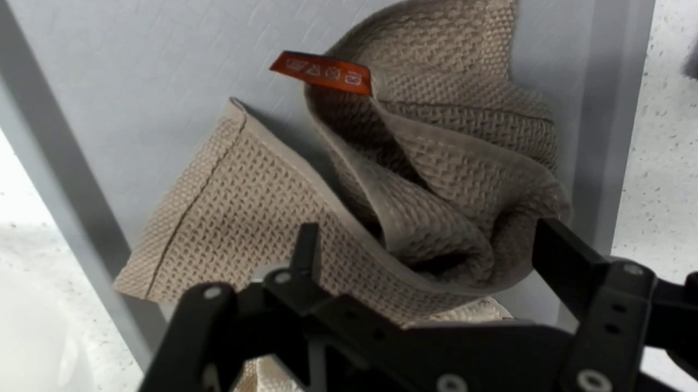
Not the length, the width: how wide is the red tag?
0.011 meters

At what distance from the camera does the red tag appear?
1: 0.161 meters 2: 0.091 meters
1

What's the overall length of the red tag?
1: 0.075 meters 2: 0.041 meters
2

